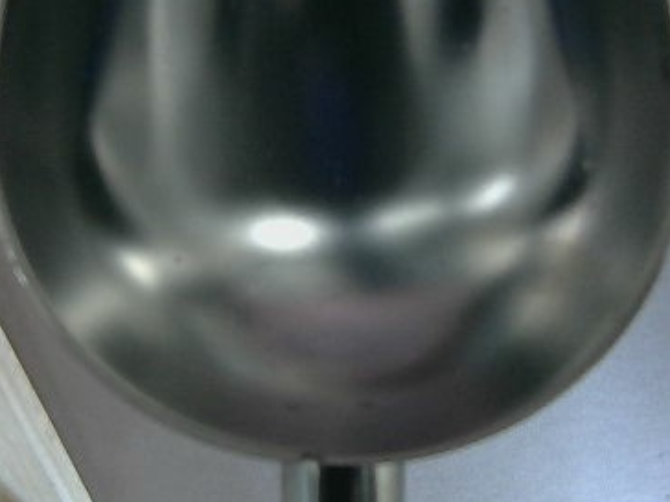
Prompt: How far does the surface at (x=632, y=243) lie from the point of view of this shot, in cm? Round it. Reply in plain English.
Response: Around 14 cm.

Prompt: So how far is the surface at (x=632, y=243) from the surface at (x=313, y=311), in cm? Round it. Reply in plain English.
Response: Close to 5 cm.

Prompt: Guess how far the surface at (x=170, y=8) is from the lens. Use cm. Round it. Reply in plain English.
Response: Approximately 13 cm.

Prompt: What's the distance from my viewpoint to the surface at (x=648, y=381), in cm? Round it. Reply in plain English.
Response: Depth: 37 cm.

